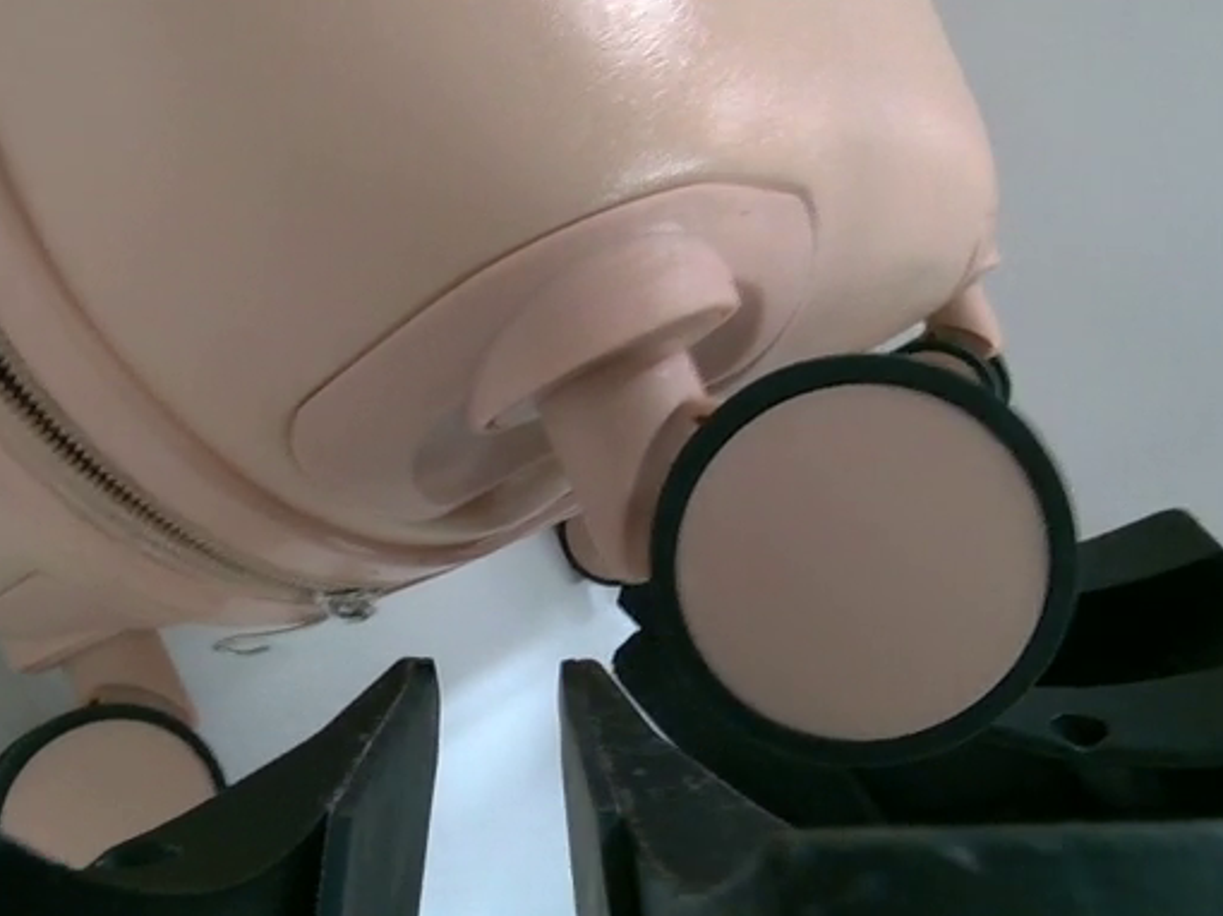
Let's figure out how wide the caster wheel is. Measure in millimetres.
about 54 millimeters
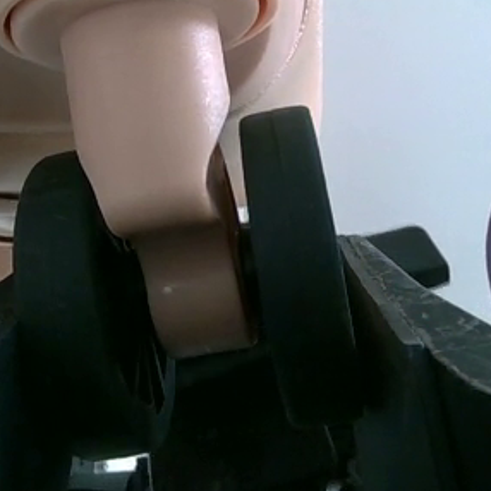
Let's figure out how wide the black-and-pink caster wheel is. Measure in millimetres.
about 12 millimeters
